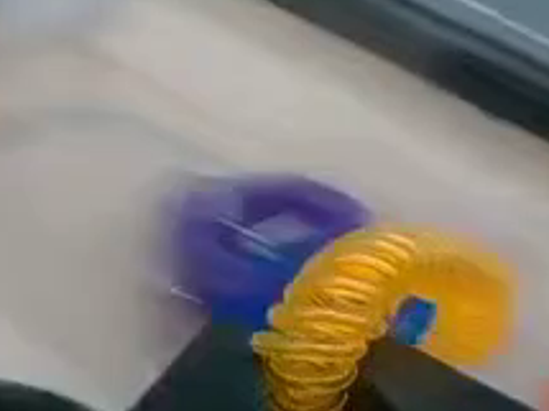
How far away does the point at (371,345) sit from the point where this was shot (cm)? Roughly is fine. The range from the camera to the point at (371,345) is 9 centimetres.
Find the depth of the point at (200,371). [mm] The point at (200,371) appears at a camera distance of 82 millimetres.
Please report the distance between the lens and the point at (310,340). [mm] From the lens, the point at (310,340) is about 92 millimetres away.
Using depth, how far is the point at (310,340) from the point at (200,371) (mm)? As the crow flies, the point at (310,340) to the point at (200,371) is 15 millimetres.
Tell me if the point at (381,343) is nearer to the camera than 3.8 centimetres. No.
